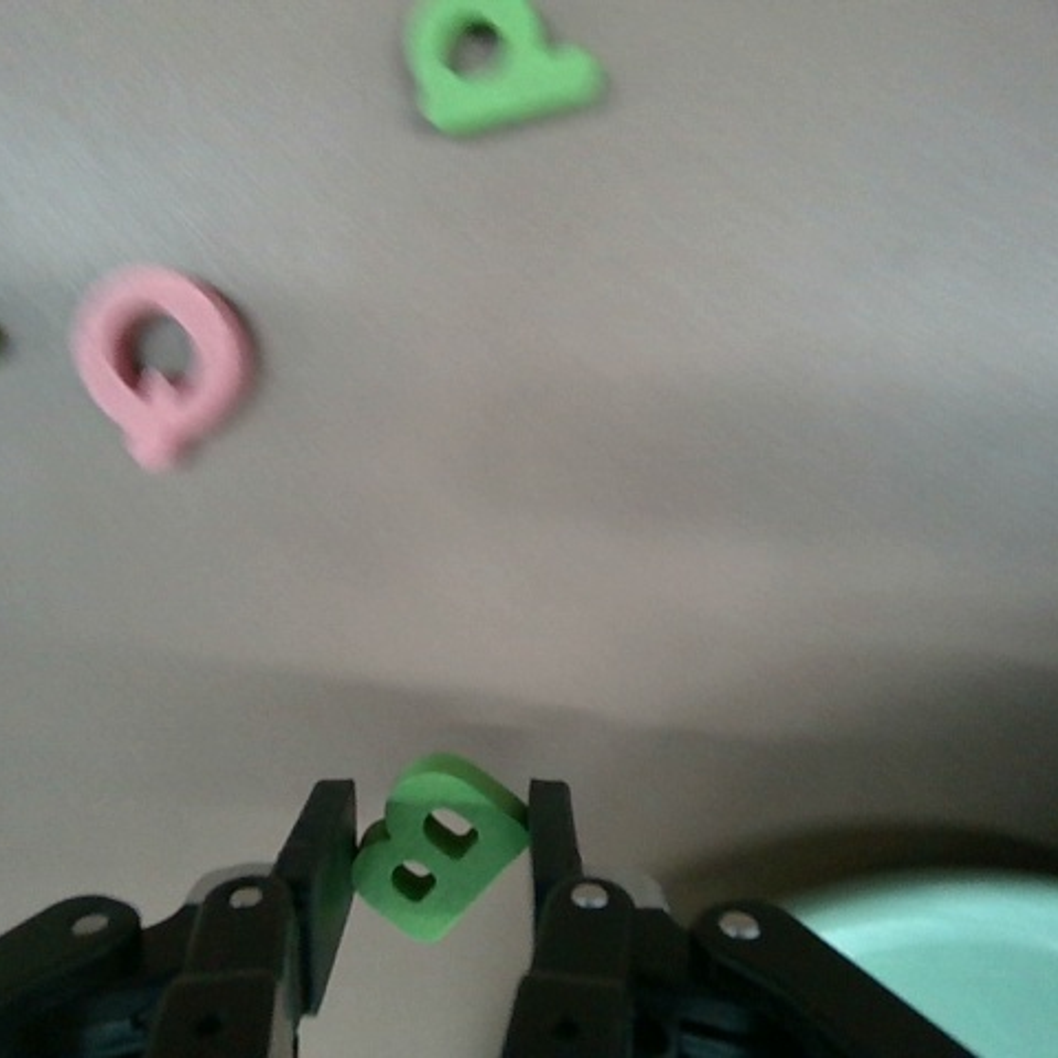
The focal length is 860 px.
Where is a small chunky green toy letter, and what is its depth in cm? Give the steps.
Location: (452, 832)
Opposite edges: (381, 914), (490, 778)
Size in the image = sqrt((490 - 381)^2 + (914 - 778)^2) = 174 px
Real size ≈ 3.2 cm
Depth = focal length * real size / size in the image = 860 * 3.2 / 174 = 15.8 cm
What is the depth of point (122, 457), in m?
0.18
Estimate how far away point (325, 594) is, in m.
0.19
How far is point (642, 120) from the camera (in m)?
0.16
